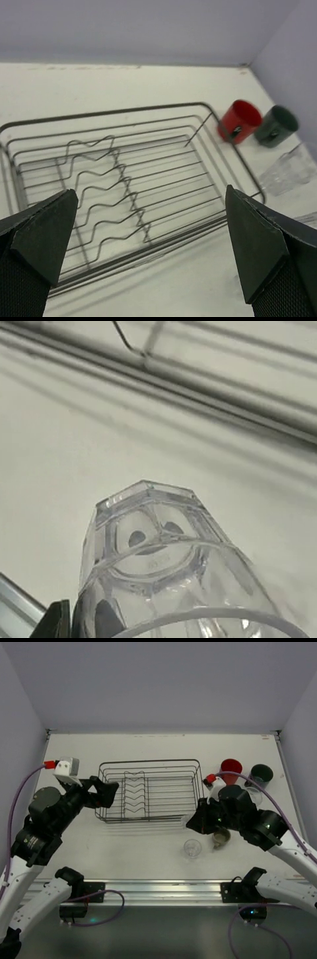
depth to the point at (111, 419):
391 millimetres
the point at (255, 465) camera range:
346 millimetres
the point at (77, 490) distance to camera:
398 millimetres
estimated depth of the point at (136, 334):
387 millimetres
the point at (313, 453) distance from viewpoint:
332 millimetres
the point at (311, 518) camera range:
329 millimetres
